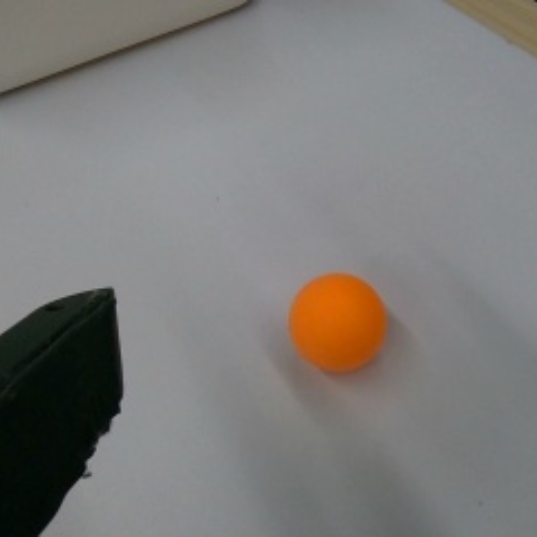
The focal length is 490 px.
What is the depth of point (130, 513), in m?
0.178
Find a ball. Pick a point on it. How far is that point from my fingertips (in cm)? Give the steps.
Where the fingertips would meet: at (346, 305), depth ≈ 11.2 cm
Ball: at (338, 323), depth ≈ 18.3 cm
Ahead = object depth − fingertip depth = 18.3 − 11.2 = 7.1 cm
Right of the fingertips ≈ 0.3 cm
Down from the fingertips ≈ 1.2 cm
Distance = √(ahead² + right² + down²) = √(7.1² + 0.3² + 1.2²) = 7.2 cm
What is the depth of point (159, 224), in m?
0.251
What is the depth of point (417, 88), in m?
0.313
